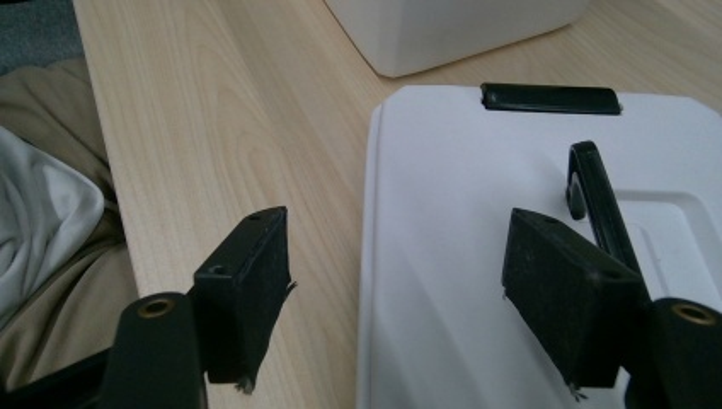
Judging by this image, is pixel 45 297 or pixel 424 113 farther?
pixel 45 297

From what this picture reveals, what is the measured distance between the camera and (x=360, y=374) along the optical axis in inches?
5.49

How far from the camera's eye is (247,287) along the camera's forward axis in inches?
2.85

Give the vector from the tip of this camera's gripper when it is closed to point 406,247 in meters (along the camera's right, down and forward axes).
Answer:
(0.009, 0.011, 0.035)

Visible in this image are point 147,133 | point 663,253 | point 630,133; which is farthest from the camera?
point 147,133

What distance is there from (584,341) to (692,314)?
0.68 inches

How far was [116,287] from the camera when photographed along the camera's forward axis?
0.25 metres

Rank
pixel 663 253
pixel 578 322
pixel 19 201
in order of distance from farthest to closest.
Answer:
pixel 19 201 > pixel 663 253 > pixel 578 322

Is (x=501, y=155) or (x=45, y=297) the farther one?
(x=45, y=297)

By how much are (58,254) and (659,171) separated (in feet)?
1.20

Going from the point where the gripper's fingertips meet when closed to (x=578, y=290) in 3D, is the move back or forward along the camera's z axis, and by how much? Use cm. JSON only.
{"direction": "back", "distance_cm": 4.2}

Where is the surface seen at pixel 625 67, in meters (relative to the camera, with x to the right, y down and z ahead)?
(0.173, -0.089, 0.240)

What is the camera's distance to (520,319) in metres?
0.14

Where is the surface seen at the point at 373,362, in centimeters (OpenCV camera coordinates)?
(0.5, 5.5, 12.8)

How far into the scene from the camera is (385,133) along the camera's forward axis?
175mm

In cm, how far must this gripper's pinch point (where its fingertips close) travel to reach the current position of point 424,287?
4.0

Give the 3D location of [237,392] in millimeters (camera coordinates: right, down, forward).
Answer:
(-48, 74, 145)

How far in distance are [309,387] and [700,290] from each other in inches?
6.33

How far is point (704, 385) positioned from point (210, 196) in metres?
0.19

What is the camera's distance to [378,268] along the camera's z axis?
144 millimetres

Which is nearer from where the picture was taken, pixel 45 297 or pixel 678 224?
pixel 678 224

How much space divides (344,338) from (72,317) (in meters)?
0.20

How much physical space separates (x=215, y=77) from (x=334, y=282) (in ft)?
0.49

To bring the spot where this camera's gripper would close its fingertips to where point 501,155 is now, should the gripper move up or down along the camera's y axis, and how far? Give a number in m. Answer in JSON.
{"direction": "up", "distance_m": 0.028}

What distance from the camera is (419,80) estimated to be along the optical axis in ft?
0.75

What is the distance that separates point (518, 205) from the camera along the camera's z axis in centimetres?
15.7

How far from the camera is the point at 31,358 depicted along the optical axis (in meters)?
0.22
